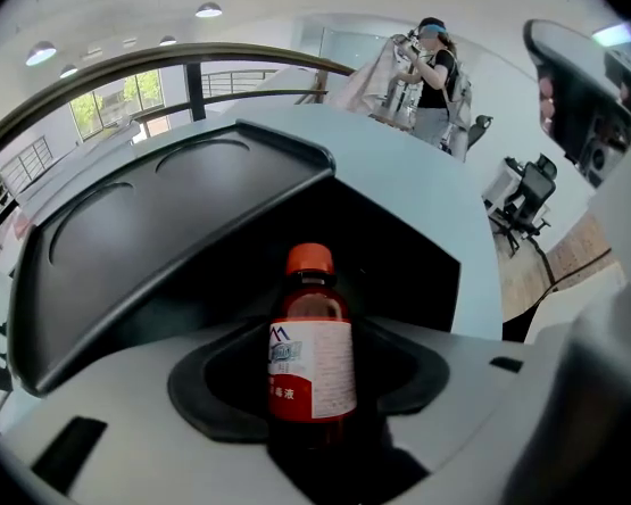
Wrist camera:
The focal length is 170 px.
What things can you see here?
Bottle, black tray, railing, person, office chair, ceiling lights

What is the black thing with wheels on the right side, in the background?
It is an office chair.

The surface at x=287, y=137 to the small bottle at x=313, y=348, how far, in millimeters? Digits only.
166

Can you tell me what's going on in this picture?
A wide-angle view shows a dark bottle with a red-orange cap in front of a black tray on a pale surface, with a person, a railing and an office chair in a bright room behind.

